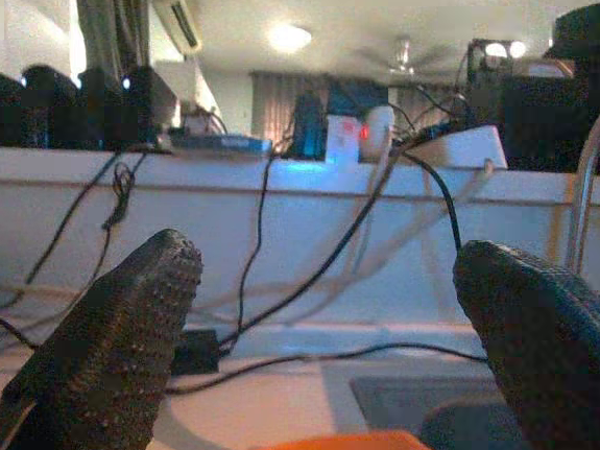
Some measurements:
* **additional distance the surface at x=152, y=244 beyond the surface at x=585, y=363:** 2.7 centimeters
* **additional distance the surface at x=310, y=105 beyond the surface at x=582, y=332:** 49.1 centimeters
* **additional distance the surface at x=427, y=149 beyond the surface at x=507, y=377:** 42.9 centimeters
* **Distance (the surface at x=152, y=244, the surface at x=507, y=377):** 7.8 centimeters
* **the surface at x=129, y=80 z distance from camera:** 52.1 centimeters
